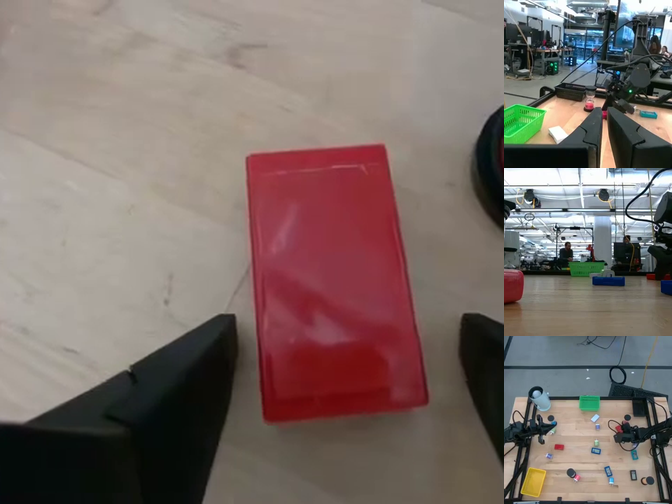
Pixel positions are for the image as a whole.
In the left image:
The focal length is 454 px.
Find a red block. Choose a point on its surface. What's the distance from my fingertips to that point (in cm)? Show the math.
Where the fingertips would meet: at (348, 331), depth ≈ 10.9 cm
Red block: at (331, 280), depth ≈ 9.7 cm
Forward = object depth - fingertip depth = 9.7 - 10.9 = -1.2 cm
Right of the fingertips ≈ -0.5 cm
Down from the fingertips ≈ -1.3 cm
Distance = √(forward² + right² + down²) = √((-1.2)² + (-0.5)² + (-1.3)²) = 1.8 cm
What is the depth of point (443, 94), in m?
0.13
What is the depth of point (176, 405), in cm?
7.0
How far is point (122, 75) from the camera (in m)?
0.14
